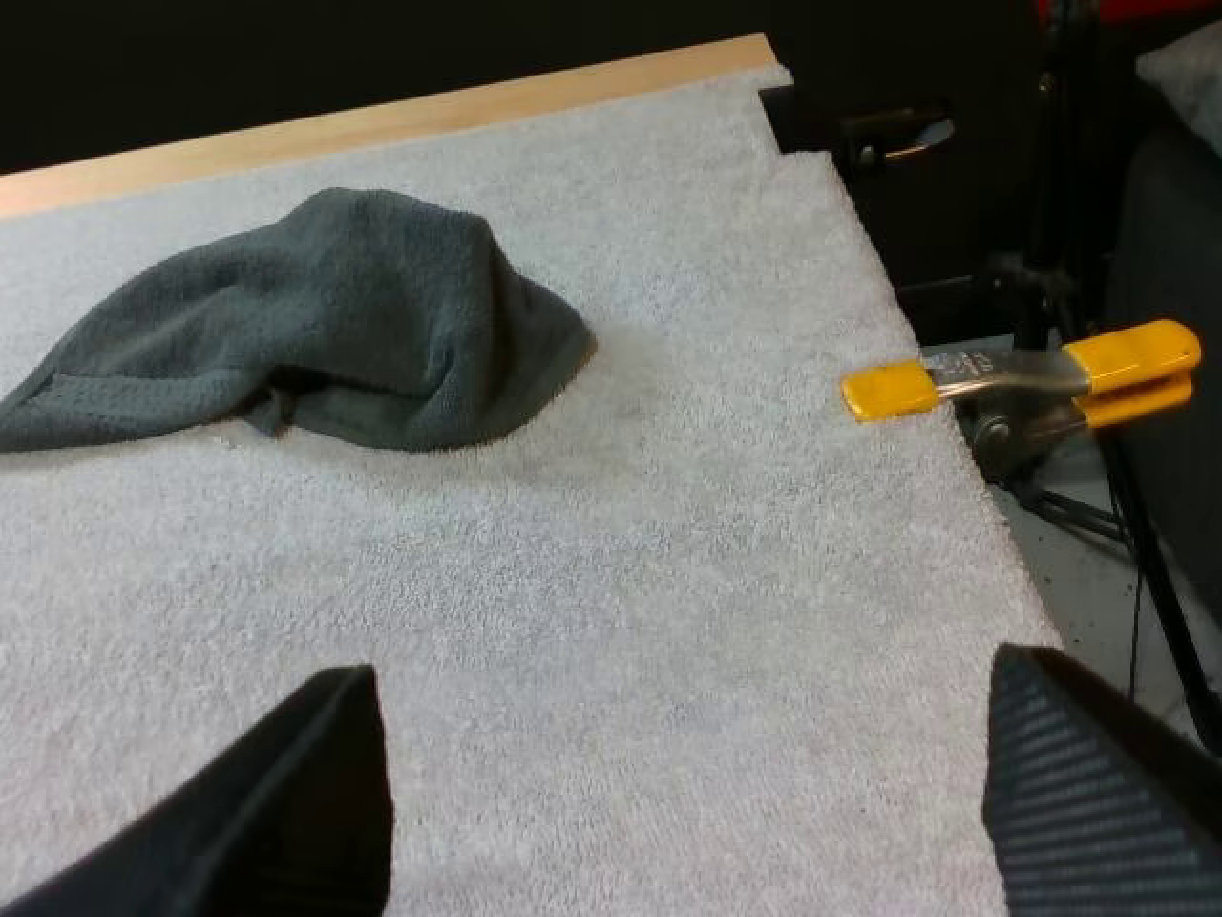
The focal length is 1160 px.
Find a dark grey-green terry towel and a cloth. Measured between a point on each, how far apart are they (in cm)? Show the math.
Dark grey-green terry towel: pixel (371, 319), depth ≈ 46.1 cm
Cloth: pixel (680, 629), depth ≈ 38.8 cm
Offset across the image ≈ 16.4 cm
Depth offset = 46.1 − 38.8 = 7.3 cm
Distance = √(offset across the image² + depth offset²) = √(16.4² + 7.3²) = 18.0 cm
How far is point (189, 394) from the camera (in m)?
0.482
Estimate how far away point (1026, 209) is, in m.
0.943
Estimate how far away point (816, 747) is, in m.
0.352
